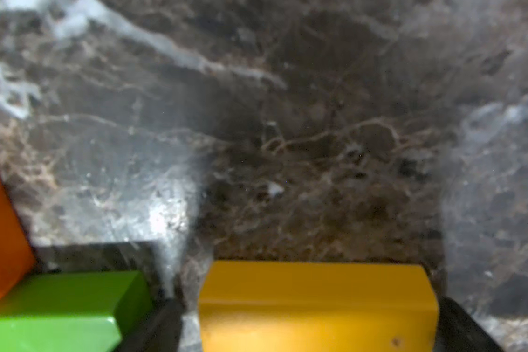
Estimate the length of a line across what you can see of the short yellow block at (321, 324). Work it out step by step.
Actual size ≈ 6.0 cm
Edges: (198, 320), (437, 328)
Size in pixels = √((437 - 198)² + (328 - 320)²) = 239 px
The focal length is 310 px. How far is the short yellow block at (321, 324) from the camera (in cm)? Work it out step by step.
Depth = focal length × actual size / size in pixels = 310 × 6.0 / 239 = 7.8 cm
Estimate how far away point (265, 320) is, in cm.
7.9
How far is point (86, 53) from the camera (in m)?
0.073
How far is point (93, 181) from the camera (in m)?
0.084
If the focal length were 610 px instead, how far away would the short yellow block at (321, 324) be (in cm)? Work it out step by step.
Depth = focal length × actual size / size in pixels = 610 × 6.0 / 239 = 15.3 cm
